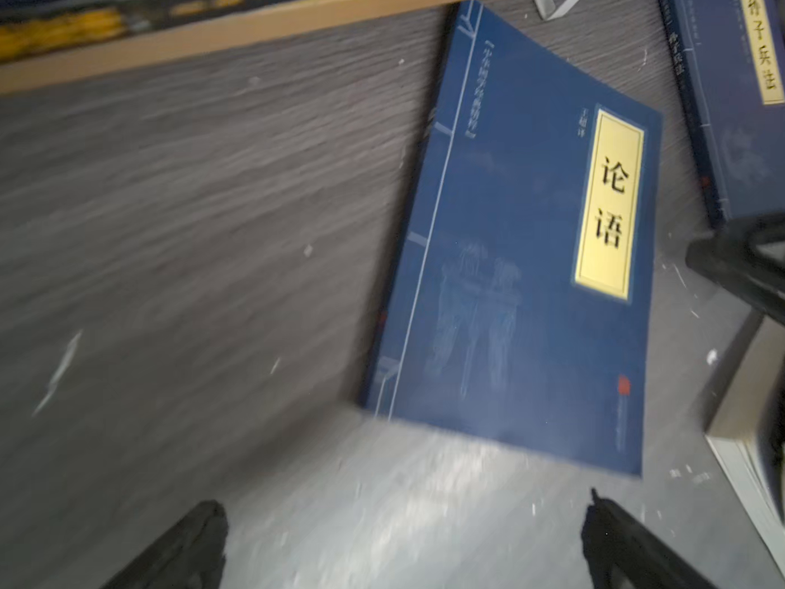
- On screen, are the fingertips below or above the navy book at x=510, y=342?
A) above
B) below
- B
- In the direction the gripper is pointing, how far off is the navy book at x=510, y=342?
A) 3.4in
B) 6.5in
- A
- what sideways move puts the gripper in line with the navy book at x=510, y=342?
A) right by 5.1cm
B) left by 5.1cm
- A
